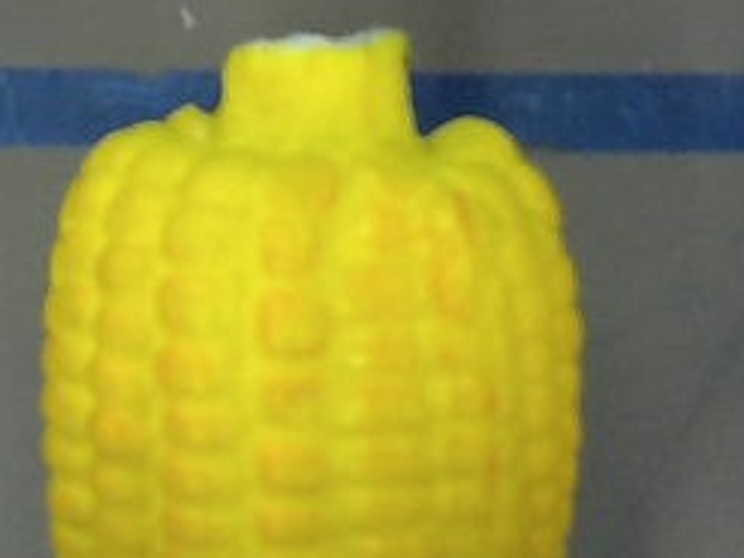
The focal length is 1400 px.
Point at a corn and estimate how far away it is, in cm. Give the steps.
Pixel: (311, 399)
Edges: (49, 472), (573, 472)
Size in the image = 573 − 49 = 524 px
Real size ≈ 4.7 cm
Distance = focal length × real size ÷ size in the image = 1400 × 4.7 ÷ 524 = 12.6 cm
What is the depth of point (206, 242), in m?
0.120
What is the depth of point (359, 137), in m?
0.125
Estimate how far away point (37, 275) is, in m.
0.176
